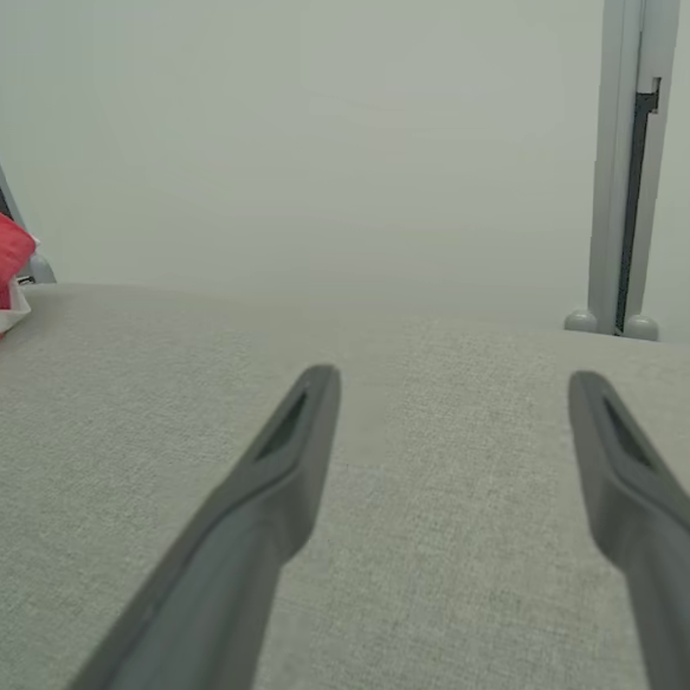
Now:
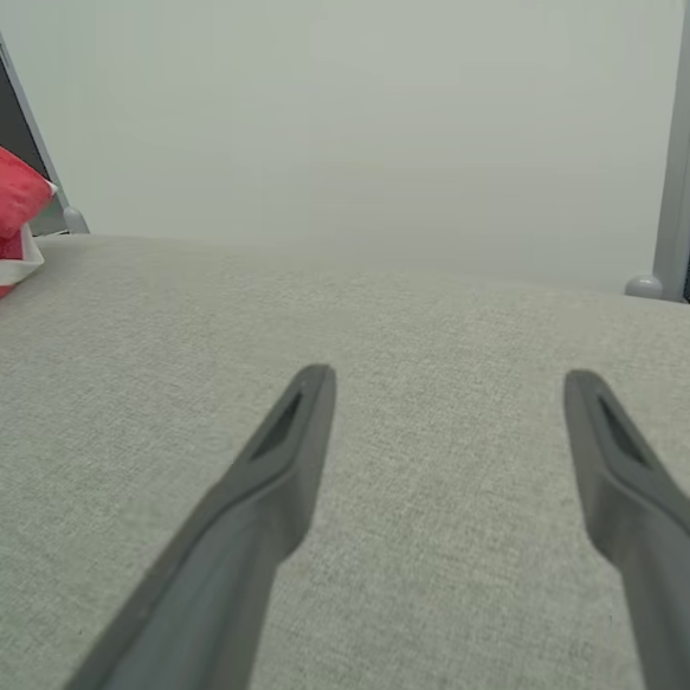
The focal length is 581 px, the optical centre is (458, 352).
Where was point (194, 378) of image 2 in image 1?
[182, 409]
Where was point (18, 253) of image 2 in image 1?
[7, 303]
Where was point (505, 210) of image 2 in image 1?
[455, 254]
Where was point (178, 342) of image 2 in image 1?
[164, 379]
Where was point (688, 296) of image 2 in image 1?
[619, 328]
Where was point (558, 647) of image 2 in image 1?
[481, 596]
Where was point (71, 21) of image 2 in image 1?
[42, 82]
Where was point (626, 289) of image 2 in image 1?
[565, 323]
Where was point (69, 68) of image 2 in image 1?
[39, 124]
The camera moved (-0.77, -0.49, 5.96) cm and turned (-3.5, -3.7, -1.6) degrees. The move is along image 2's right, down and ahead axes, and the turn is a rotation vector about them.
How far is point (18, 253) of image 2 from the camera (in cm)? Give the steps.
In image 1: (7, 303)
Lens distortion: too large to triangulate
Depth ≈ 41.7 cm
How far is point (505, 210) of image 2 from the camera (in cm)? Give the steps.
In image 1: (455, 254)
Lens distortion: small
Without the rotation = (455, 254) rotated by (3.5, 3.7, 1.6) degrees = (496, 217)
Disparity in x = 496 - 505 = -9 px, too small to triangulate
Depth ≈ 67.1 cm
